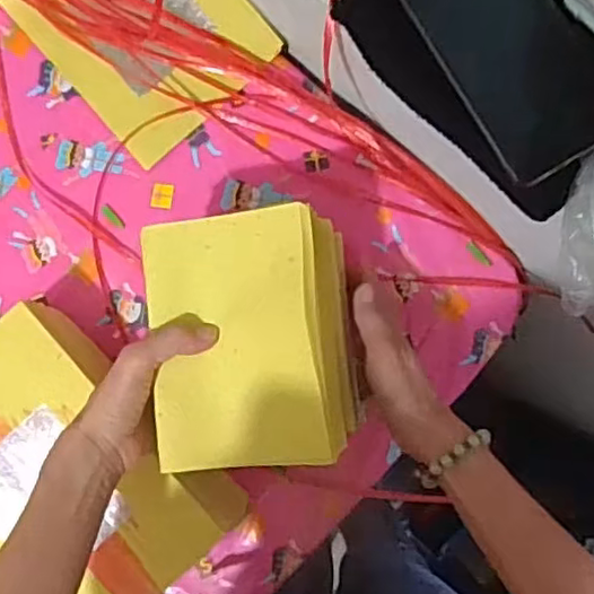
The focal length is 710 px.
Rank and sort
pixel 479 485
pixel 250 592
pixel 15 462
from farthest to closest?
pixel 250 592 → pixel 15 462 → pixel 479 485

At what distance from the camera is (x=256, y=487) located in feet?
1.98

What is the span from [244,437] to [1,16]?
0.42 metres

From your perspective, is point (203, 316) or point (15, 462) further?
point (15, 462)

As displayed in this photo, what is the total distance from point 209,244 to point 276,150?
6.76 inches

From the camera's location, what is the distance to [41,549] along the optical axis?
40.9 centimetres

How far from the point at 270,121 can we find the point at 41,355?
0.881ft

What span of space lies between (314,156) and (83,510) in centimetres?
33.7

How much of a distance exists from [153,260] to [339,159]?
0.21 meters

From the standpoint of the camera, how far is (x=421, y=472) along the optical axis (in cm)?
47.6

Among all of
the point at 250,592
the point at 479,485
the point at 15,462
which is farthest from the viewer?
the point at 250,592

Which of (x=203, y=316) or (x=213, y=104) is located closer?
(x=203, y=316)

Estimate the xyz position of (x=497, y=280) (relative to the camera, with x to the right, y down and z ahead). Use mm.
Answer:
(167, -14, 602)

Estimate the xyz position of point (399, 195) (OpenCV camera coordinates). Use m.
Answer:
(0.085, -0.085, 0.600)

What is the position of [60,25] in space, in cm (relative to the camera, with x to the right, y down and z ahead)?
(-20.3, -23.3, 60.0)

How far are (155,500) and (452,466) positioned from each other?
220 millimetres

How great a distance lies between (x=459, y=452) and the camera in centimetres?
45.7

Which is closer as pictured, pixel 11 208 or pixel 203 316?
pixel 203 316

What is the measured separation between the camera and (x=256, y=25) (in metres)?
0.60

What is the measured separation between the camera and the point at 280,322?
449 mm

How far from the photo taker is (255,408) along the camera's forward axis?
45.2cm

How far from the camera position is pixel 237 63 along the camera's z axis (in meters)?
0.60

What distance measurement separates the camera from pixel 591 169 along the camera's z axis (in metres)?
0.46
